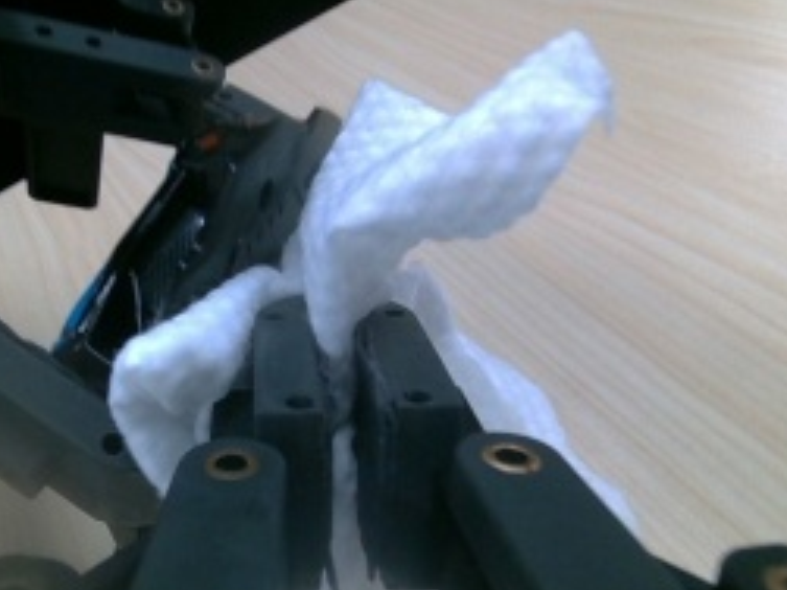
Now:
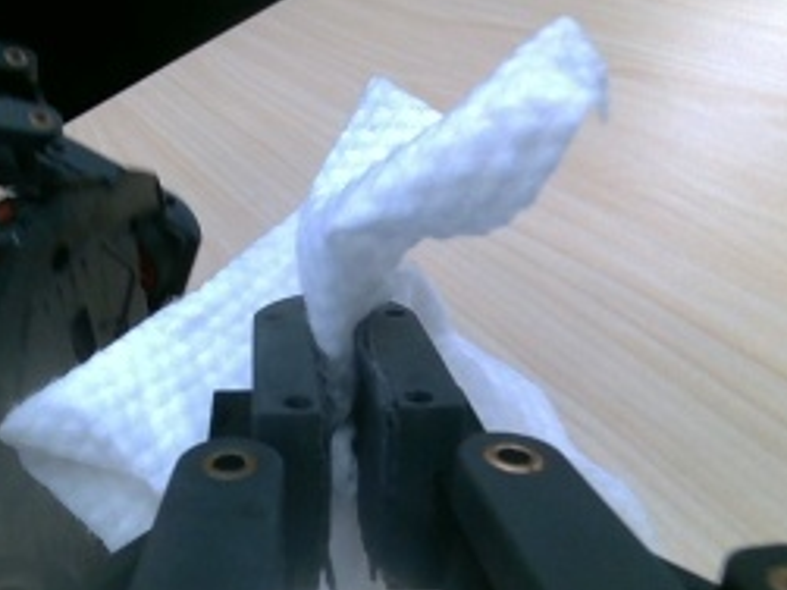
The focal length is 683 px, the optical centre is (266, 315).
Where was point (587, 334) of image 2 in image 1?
[727, 336]
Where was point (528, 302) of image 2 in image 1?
[657, 300]
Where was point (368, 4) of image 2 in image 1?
out of view
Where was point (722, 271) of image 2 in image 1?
out of view
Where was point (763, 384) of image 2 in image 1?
out of view
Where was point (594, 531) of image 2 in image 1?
on the gripper
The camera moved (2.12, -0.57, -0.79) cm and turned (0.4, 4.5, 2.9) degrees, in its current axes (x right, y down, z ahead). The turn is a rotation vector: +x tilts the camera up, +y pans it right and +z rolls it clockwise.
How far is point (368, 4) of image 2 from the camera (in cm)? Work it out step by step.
In image 1: out of view, so can't triangulate
Depth by eye ≈ 47.8 cm
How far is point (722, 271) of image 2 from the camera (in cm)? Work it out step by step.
In image 1: out of view, so can't triangulate
Depth by eye ≈ 25.7 cm
